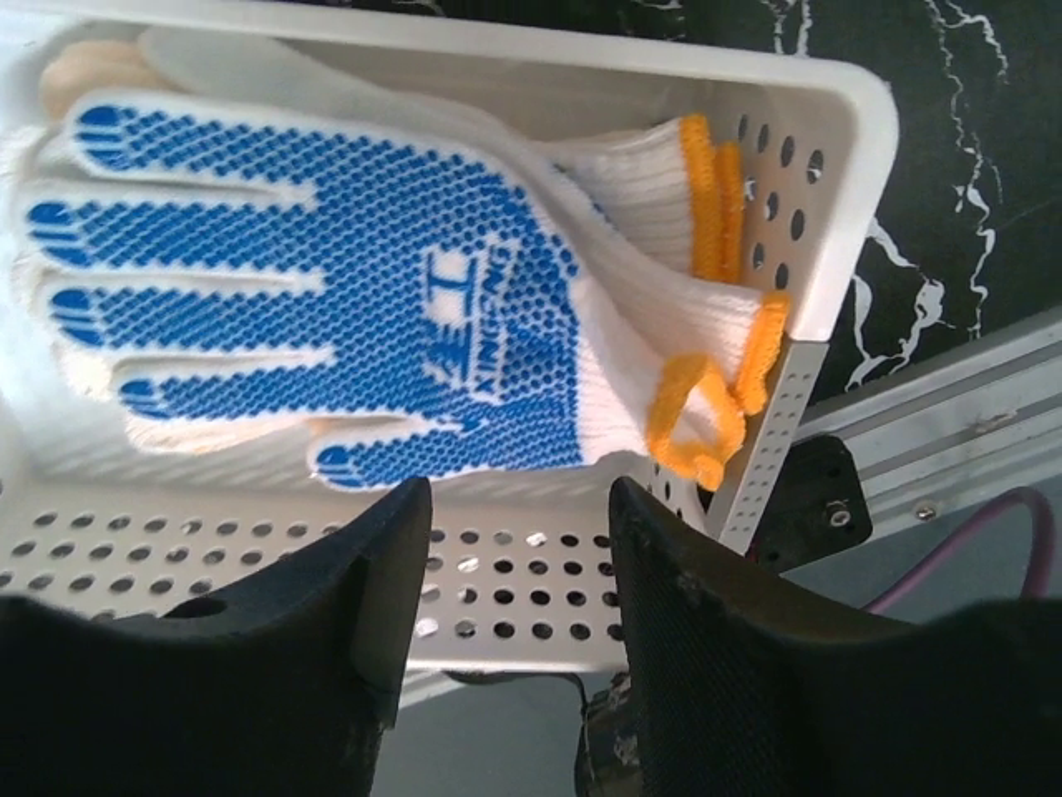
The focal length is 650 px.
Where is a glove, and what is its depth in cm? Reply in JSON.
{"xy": [263, 264], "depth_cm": 19.5}
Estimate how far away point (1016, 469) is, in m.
0.311
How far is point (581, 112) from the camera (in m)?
0.213
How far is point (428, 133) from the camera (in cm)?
17.5
